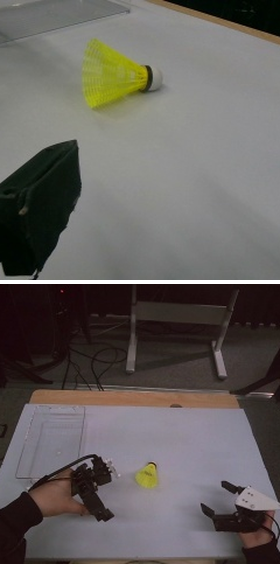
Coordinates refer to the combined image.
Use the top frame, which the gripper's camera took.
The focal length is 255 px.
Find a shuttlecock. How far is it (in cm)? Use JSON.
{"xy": [114, 74], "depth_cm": 24.6}
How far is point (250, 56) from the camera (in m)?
0.363
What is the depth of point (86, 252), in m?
0.151
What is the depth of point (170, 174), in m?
0.197
